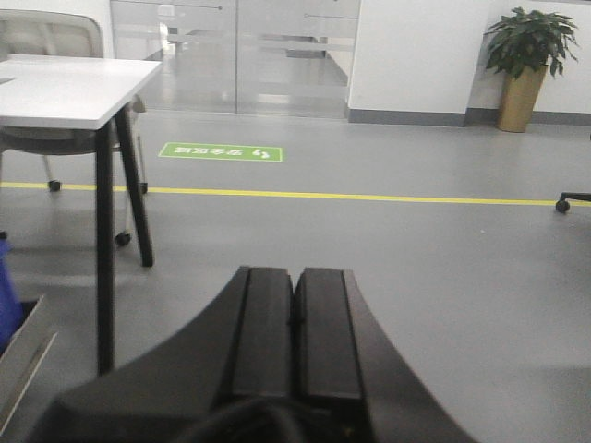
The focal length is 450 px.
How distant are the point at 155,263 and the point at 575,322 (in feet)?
4.930

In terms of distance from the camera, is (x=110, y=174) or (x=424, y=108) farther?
(x=424, y=108)

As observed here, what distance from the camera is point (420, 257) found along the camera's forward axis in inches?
74.41

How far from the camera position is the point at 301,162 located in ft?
9.612

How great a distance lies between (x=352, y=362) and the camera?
8.6cm

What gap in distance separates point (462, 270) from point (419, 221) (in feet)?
1.451

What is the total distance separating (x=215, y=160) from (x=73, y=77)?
5.506ft

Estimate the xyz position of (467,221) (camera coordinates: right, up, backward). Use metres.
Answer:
(0.890, -0.104, -2.226)

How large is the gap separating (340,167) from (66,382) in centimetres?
202.3

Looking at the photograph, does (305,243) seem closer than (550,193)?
Yes

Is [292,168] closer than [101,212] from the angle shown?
No

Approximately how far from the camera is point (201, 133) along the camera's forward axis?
11.368ft

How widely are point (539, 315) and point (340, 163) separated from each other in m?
1.592

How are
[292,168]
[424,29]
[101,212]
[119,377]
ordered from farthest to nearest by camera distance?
[424,29], [292,168], [101,212], [119,377]

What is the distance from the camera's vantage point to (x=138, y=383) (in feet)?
0.234

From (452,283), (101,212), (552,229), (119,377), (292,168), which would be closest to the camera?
(119,377)

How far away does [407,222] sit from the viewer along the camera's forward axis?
218.6 cm

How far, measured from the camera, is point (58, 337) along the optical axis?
1386 mm

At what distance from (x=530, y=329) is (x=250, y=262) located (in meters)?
0.997

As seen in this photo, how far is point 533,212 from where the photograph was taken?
235.1 centimetres

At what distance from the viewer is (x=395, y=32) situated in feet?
11.975

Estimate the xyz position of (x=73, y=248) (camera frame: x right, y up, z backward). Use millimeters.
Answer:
(-844, -194, -1847)

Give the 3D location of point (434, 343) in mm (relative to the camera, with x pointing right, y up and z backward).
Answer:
(463, -442, -1415)
